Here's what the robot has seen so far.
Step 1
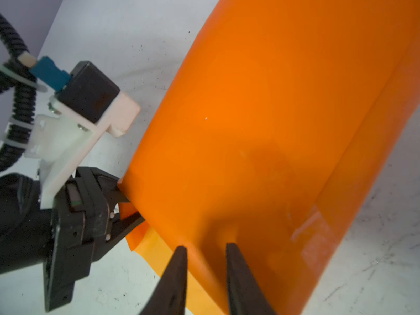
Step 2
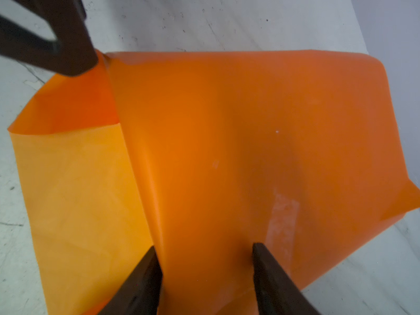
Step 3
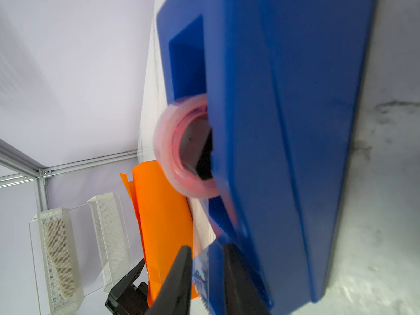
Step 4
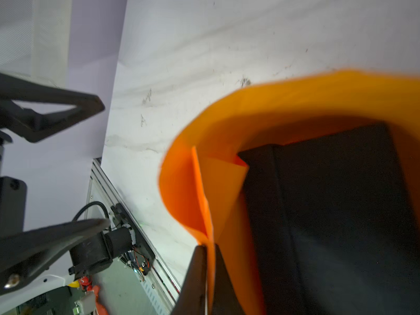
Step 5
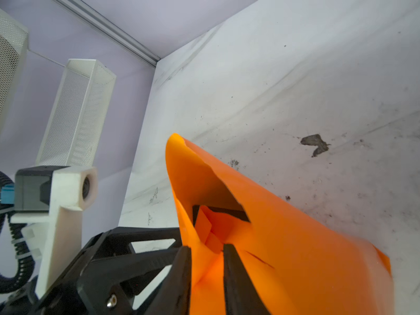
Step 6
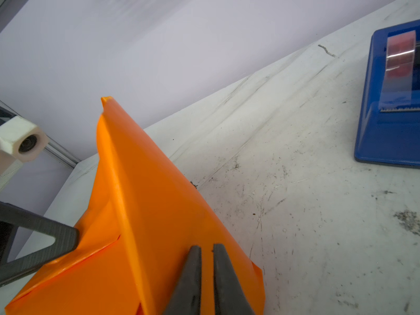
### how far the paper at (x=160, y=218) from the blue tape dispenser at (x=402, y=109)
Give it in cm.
20.5 cm

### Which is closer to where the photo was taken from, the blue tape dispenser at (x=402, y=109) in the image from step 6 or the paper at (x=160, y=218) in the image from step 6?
The paper

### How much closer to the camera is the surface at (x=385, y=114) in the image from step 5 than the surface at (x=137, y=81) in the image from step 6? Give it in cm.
29.0 cm

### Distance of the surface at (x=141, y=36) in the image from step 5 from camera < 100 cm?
Yes

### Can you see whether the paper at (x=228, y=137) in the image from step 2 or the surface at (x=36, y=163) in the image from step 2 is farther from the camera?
The surface at (x=36, y=163) in the image from step 2

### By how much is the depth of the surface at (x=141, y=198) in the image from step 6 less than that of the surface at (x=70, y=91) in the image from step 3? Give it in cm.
30.6 cm

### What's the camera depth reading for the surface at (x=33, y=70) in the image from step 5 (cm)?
41.9 cm

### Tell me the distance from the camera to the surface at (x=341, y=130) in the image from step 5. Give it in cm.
21.1 cm

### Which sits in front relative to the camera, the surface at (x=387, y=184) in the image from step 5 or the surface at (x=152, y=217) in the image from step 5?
The surface at (x=387, y=184) in the image from step 5

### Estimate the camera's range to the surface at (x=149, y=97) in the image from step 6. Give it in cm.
50.8 cm

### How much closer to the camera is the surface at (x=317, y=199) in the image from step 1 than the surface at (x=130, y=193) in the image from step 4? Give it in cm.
39.4 cm

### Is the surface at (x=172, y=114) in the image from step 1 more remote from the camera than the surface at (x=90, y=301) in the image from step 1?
No

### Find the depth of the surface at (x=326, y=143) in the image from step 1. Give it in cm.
9.5 cm

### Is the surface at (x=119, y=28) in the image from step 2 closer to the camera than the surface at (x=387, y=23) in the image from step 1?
No

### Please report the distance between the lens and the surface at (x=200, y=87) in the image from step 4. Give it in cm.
31.3 cm

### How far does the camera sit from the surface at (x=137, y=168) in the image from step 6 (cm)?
8.0 cm

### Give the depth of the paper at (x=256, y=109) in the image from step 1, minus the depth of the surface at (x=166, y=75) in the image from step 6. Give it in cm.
-35.8 cm

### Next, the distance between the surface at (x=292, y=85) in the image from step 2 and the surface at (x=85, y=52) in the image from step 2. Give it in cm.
11.3 cm

